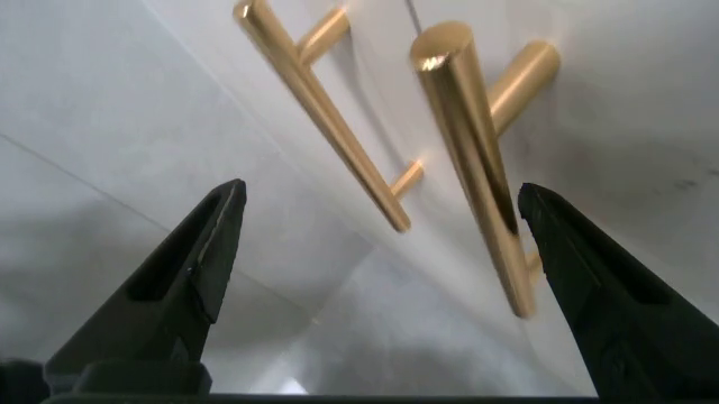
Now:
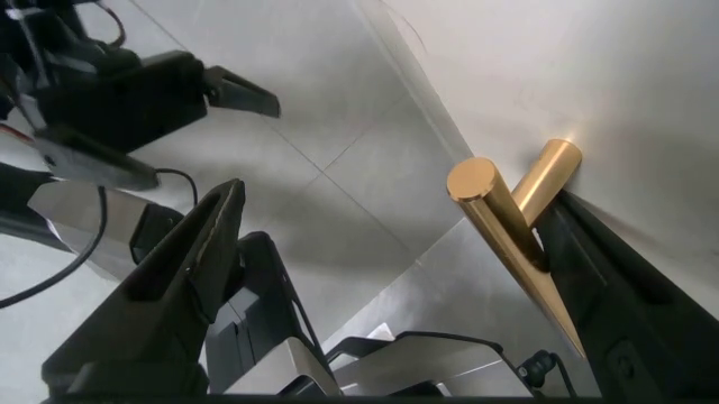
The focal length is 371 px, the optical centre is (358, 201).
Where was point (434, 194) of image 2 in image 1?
[323, 251]
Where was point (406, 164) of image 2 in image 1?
[289, 225]
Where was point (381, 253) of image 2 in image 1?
[273, 318]
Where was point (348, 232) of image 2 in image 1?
[233, 303]
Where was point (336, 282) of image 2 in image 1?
[225, 358]
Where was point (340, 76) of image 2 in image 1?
[202, 143]
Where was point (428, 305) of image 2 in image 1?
[328, 368]
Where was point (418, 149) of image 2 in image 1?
[300, 209]
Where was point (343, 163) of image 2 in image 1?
hidden
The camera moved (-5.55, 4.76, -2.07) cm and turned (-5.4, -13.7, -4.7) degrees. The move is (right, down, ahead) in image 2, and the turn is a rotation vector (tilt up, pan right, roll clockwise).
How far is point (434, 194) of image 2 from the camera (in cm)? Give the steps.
In image 1: (323, 251)
Lens distortion: small
With the camera's turn undone = (323, 251) rotated by (5.4, 13.7, 4.7) degrees = (410, 216)
Shift in x = 410 − 434 = -24 px
Pixels from centre = 410 − 358 = 52 px
Depth = (focal length × move right − pixels from centre × move ahead) / shift = (371 × (-5.55) − 52 × (-2.07)) / (-24) = (-2059.05 − (-107.64)) / (-24) = -1951.41 / (-24) = 81.3 cm
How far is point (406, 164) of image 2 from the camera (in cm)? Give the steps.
In image 1: (289, 225)
Lens distortion: small
With the camera's turn undone = (289, 225) rotated by (5.4, 13.7, 4.7) degrees = (378, 188)
Shift in x = 378 − 406 = -28 px
Pixels from centre = 378 − 358 = 20 px
Depth = (focal length × move right − pixels from centre × move ahead) / shift = (371 × (-5.55) − 20 × (-2.07)) / (-28) = (-2059.05 − (-41.4)) / (-28) = -2017.65 / (-28) = 72.1 cm
